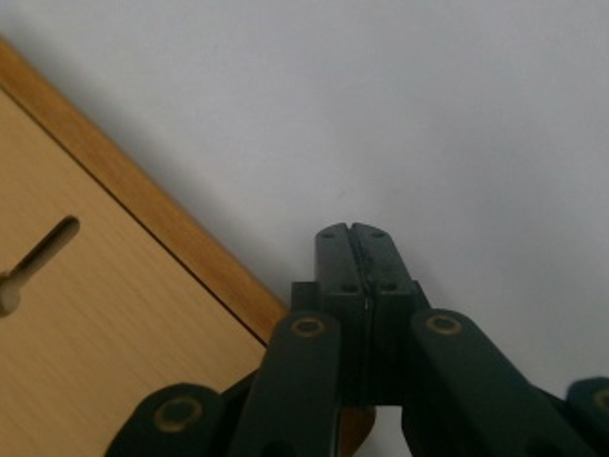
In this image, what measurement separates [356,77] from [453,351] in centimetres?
9.0

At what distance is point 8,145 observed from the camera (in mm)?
124

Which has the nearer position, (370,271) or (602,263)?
(370,271)

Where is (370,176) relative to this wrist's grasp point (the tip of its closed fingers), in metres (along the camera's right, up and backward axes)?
(0.008, 0.024, -0.008)

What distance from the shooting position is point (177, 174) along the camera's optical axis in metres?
0.123

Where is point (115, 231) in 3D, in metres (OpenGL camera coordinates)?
(-0.054, -0.001, -0.119)

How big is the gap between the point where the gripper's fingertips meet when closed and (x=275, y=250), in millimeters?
20

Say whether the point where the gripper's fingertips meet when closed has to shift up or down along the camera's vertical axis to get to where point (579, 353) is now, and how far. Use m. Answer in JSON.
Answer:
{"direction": "down", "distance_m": 0.025}

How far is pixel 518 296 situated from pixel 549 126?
51mm

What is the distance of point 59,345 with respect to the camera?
11.5cm

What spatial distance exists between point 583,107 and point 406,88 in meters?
0.053

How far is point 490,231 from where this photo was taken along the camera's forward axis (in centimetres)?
11.6

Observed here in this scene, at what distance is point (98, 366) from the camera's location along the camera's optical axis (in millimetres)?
114

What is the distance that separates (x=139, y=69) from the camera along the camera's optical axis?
0.129 metres

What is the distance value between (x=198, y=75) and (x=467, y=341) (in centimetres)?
10.8

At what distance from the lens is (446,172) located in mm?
120

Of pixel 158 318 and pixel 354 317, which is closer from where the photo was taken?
pixel 354 317

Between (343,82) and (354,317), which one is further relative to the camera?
(343,82)

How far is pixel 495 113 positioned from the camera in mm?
122

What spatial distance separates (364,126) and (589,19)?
7.9 cm

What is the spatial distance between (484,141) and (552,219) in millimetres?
30

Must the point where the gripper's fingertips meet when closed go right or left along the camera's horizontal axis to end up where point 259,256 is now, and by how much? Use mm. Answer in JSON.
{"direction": "left", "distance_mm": 24}

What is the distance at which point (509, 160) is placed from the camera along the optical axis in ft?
0.392

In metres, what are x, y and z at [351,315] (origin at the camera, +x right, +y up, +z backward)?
(0.009, -0.016, -0.076)

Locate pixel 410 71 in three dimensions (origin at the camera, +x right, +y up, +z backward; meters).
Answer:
(0.032, 0.048, -0.126)
